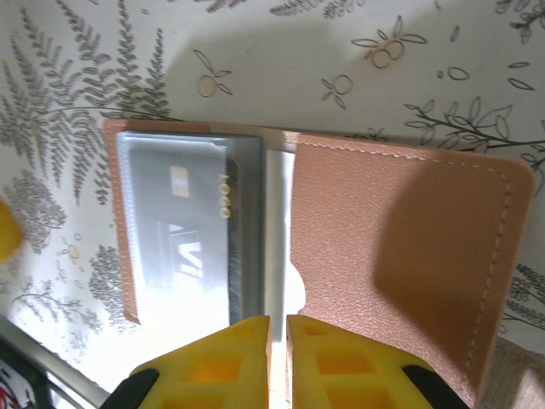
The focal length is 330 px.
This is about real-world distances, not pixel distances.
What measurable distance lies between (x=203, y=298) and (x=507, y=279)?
0.325 feet

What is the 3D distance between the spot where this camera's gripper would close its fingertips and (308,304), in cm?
2.7

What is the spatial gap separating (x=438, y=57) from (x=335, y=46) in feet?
0.094

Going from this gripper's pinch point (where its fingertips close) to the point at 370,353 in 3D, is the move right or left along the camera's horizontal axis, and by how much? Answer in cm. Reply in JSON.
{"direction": "right", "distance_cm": 1.9}

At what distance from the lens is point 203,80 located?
0.124m

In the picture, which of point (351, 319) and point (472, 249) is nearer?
point (472, 249)

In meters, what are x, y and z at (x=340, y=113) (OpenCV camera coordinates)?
(0.020, -0.028, 0.102)

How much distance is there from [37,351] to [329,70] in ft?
1.031

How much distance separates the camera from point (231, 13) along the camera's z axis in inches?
4.40

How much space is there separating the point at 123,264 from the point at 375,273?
0.133 meters

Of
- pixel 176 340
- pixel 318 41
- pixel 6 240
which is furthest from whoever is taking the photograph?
pixel 176 340

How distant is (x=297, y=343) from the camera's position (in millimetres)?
73

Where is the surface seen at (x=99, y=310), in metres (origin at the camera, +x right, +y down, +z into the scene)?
(-0.109, 0.066, 0.204)

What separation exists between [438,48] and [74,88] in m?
0.162

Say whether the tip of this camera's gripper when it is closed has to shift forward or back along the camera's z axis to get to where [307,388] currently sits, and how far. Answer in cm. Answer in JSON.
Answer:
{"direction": "back", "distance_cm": 3.6}

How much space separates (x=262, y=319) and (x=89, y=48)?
144 mm

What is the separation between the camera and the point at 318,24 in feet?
0.324

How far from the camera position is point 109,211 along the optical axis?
0.568ft

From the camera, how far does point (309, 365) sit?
0.064 m

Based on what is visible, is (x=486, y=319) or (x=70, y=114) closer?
(x=486, y=319)

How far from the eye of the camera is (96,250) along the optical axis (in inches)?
7.41

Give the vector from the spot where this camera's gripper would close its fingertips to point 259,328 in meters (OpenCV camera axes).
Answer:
(-0.005, -0.005, -0.012)

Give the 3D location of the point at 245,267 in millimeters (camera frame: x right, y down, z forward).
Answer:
(-10, 22, 117)

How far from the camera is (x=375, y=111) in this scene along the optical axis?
97 millimetres

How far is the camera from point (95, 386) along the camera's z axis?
0.763 feet

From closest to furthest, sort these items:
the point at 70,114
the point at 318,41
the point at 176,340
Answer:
the point at 318,41 < the point at 176,340 < the point at 70,114

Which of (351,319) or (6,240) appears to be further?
(351,319)
